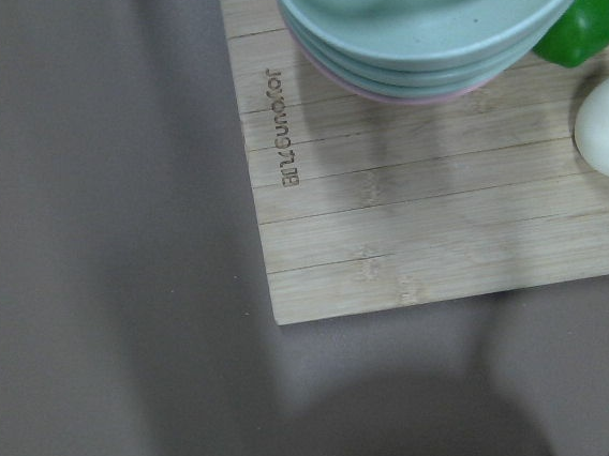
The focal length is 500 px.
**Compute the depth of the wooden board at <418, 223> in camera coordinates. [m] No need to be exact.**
0.30 metres.

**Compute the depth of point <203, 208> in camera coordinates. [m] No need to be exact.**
0.32 metres.

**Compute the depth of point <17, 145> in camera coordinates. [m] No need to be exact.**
0.32 metres.

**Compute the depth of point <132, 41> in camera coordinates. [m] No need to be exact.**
0.32 metres.

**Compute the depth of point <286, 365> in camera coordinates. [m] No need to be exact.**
0.33 metres.

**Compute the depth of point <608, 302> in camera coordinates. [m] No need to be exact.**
0.31 metres.

